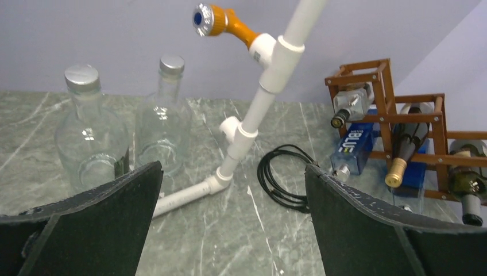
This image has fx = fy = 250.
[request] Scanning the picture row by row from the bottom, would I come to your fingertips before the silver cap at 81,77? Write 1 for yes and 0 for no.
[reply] 1.
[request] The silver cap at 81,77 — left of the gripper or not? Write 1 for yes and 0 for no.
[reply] 1
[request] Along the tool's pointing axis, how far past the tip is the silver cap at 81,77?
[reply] That'd be 140 millimetres.
